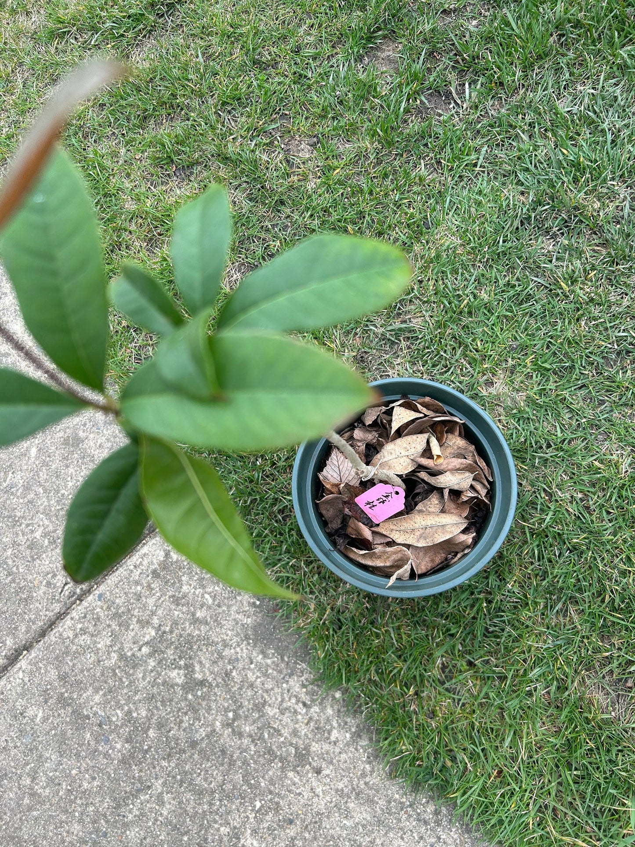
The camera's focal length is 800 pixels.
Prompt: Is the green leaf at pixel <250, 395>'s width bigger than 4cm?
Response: Yes.

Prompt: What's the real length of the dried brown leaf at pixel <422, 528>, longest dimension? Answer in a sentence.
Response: It comes to about 9.8cm.

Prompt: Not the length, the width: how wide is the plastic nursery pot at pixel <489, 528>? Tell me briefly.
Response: Something like 24.9cm.

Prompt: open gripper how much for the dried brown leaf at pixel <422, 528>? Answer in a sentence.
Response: That'd be about 4.0cm.

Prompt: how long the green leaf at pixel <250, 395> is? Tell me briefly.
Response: Around 15.2cm, longest side.

